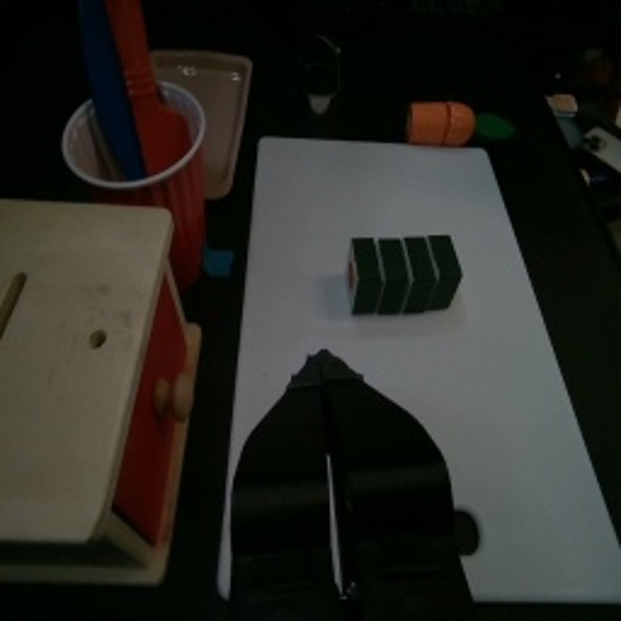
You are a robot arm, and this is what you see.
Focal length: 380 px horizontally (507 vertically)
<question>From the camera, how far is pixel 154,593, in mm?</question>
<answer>240 mm.</answer>
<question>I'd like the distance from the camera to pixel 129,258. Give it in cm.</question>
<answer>I'd say 23.2 cm.</answer>
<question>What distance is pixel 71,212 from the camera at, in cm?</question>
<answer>I'd estimate 24.9 cm.</answer>
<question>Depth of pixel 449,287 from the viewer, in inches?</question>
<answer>It's roughly 12.9 in from the lens.</answer>
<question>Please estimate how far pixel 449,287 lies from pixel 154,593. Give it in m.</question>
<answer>~0.284 m</answer>
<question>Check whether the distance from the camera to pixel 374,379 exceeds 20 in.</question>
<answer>no</answer>
